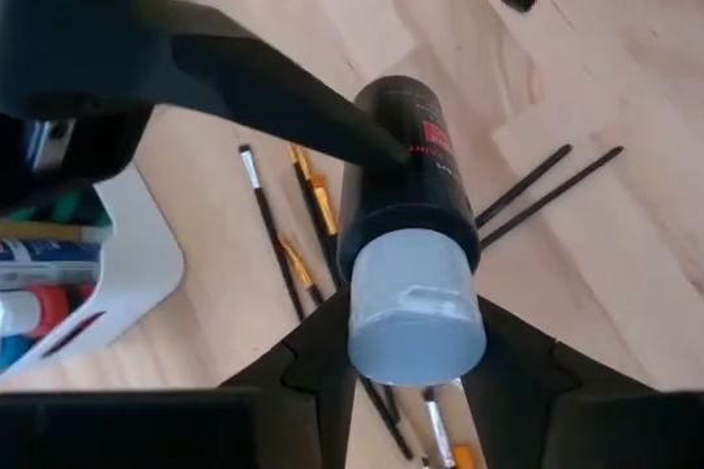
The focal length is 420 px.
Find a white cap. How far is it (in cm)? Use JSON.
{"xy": [4, 310], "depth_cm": 24.9}
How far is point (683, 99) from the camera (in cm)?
24.3
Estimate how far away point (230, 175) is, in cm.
32.6
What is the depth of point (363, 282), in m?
0.086
